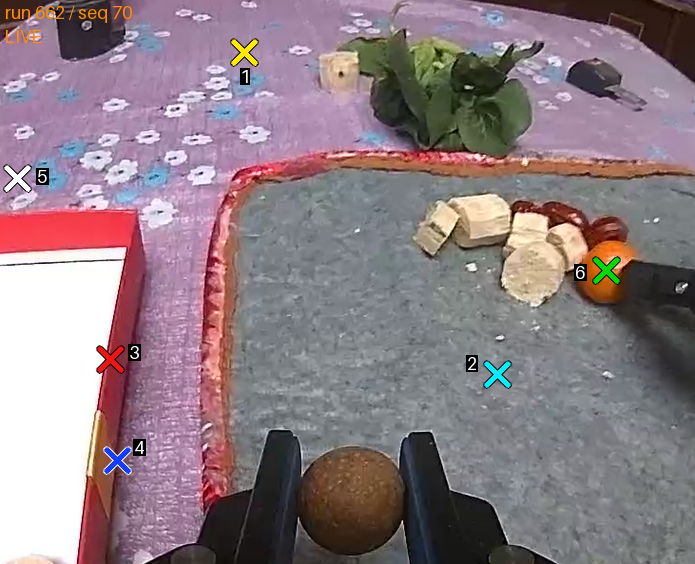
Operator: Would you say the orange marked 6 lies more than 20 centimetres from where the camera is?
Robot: Yes.
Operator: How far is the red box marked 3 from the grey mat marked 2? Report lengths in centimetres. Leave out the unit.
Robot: 16.2
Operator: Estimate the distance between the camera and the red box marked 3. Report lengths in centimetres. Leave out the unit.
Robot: 20.1
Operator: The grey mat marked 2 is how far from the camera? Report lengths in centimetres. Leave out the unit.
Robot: 25.2
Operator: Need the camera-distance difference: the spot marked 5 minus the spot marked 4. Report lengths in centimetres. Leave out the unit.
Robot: 14.3
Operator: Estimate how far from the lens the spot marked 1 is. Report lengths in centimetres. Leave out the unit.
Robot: 54.1
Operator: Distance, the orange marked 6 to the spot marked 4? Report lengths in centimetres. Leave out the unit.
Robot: 24.7
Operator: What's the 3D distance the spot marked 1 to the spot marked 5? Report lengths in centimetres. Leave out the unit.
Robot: 27.4
